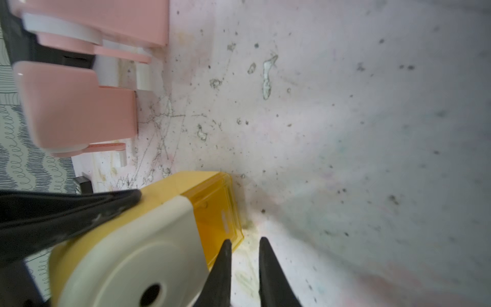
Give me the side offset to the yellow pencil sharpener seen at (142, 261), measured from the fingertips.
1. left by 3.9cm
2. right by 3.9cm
1
